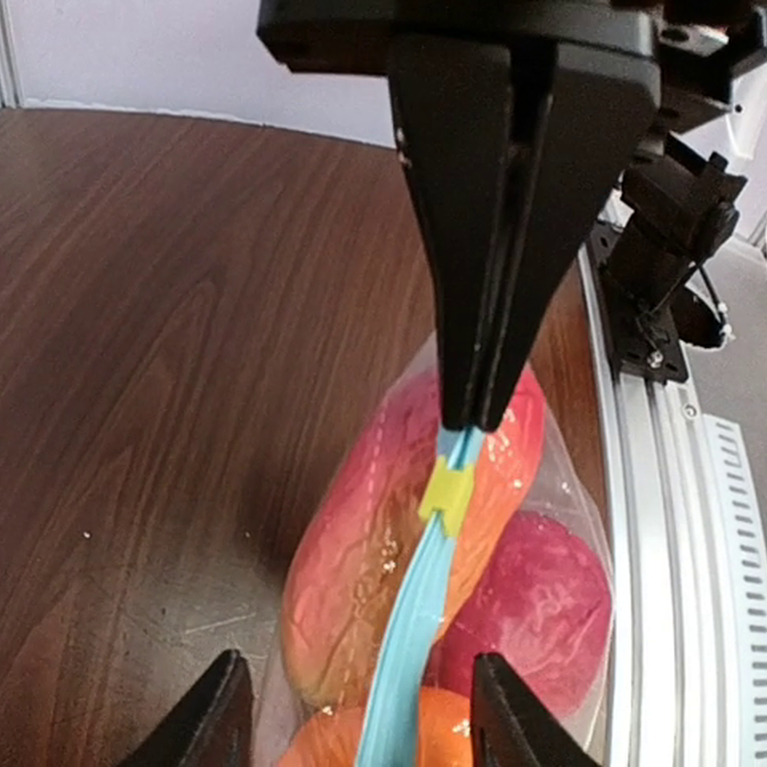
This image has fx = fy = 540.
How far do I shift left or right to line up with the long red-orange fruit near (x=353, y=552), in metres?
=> 0.002 metres left.
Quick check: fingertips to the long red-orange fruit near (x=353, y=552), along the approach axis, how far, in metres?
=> Roughly 0.030 metres.
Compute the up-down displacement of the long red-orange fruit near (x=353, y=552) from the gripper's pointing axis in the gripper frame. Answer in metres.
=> 0.007 metres up.
